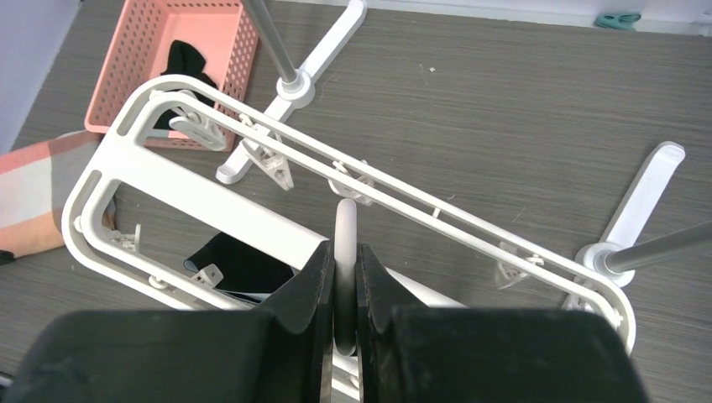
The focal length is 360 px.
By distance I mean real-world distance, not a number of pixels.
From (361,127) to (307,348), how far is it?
512 mm

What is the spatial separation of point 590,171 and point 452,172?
0.18 m

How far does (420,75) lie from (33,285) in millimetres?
693

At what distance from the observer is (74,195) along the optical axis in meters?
0.22

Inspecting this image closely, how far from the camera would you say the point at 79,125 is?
25.02 inches

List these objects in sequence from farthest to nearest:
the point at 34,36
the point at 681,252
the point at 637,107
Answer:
the point at 34,36, the point at 637,107, the point at 681,252

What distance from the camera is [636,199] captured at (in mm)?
455

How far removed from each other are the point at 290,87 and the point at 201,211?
0.37 m

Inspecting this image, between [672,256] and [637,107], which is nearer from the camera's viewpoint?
[672,256]

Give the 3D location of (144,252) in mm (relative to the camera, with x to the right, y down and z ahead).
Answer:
(-318, 71, 554)

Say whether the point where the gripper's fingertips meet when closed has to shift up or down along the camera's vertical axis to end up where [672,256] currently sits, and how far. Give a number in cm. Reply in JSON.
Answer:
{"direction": "down", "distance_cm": 2.6}

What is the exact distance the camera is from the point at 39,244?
54.8 centimetres

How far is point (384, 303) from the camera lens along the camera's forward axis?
0.08 metres

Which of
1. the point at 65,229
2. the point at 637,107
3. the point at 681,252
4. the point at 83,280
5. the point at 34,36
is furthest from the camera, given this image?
the point at 34,36

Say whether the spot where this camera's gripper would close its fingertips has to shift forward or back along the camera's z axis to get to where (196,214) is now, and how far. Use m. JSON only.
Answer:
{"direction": "forward", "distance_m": 0.080}

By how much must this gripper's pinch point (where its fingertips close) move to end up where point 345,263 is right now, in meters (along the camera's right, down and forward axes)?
(0.001, 0.001, -0.028)

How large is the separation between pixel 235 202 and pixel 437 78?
43.5 centimetres

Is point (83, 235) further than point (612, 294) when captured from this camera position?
No

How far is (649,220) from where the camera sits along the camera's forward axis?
1.521ft

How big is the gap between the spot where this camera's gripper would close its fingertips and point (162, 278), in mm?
138

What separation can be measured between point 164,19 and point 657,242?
2.614 feet

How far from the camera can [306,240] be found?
0.23 m

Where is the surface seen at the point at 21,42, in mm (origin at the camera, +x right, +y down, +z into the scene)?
(-627, -311, 684)

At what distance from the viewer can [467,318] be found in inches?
1.34

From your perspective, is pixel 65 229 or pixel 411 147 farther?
pixel 411 147

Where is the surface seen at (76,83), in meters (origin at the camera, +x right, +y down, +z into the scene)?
(-0.507, -0.226, 0.662)

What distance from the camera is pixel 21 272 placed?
57.6 cm
